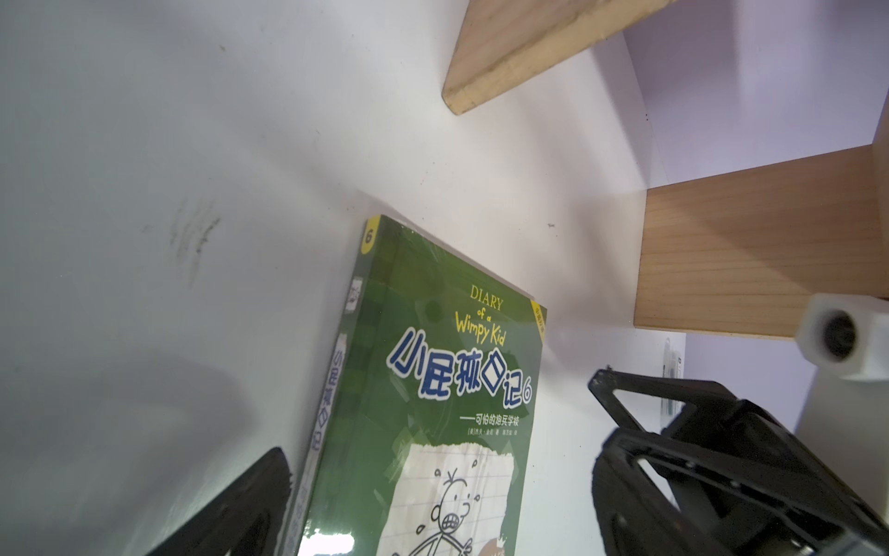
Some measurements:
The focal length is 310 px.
* **TCP centering move for the green book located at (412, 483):** left: 12 mm and down: 45 mm
* **approach-axis distance from the gripper tips to the green book:** 22 mm
